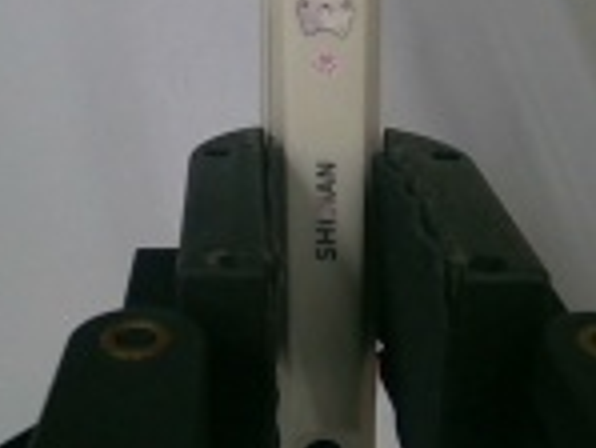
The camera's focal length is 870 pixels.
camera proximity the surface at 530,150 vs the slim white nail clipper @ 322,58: the slim white nail clipper @ 322,58
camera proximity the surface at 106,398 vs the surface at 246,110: the surface at 106,398
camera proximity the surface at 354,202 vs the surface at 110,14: the surface at 354,202
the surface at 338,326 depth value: 9.3 cm
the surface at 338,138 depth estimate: 9.0 cm
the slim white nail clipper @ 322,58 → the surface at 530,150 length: 13.3 cm
